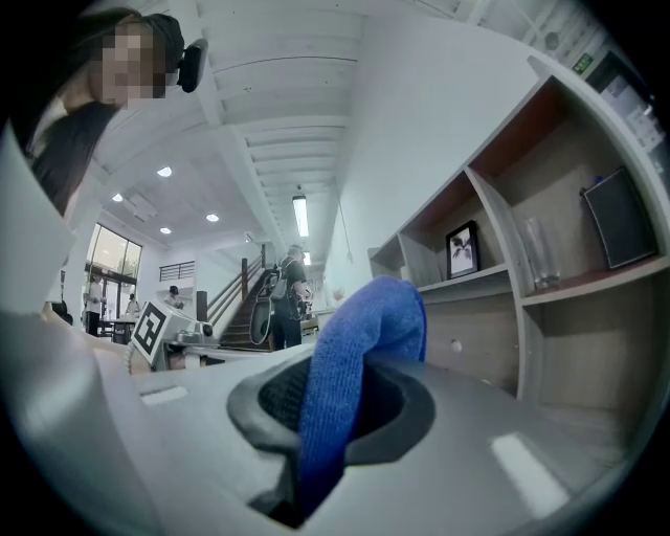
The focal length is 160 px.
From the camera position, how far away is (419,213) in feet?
1.362

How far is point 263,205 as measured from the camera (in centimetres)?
229.0

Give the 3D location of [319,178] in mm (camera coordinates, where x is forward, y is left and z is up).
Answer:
(2220, 252, 1349)

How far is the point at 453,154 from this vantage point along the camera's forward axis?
0.386 metres

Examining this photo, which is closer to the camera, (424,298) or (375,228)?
(424,298)

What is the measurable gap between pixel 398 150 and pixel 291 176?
1.851 m

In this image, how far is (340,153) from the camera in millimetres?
1732

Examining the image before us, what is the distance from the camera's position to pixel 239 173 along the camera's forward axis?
1.577 meters

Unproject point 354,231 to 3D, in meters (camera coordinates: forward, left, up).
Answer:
(1.677, -0.195, 0.379)

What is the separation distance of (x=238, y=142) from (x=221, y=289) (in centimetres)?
321.4

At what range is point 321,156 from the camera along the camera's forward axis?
1841 mm

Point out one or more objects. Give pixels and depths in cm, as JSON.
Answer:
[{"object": "cloth", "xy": [344, 402], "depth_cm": 6.5}]

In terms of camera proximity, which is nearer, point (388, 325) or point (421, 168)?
point (388, 325)

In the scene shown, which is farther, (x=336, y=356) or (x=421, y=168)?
(x=421, y=168)

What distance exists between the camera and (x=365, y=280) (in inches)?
58.50

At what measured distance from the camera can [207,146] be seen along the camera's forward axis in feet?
3.672

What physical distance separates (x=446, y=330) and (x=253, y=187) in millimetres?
2444

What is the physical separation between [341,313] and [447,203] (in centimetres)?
46.7
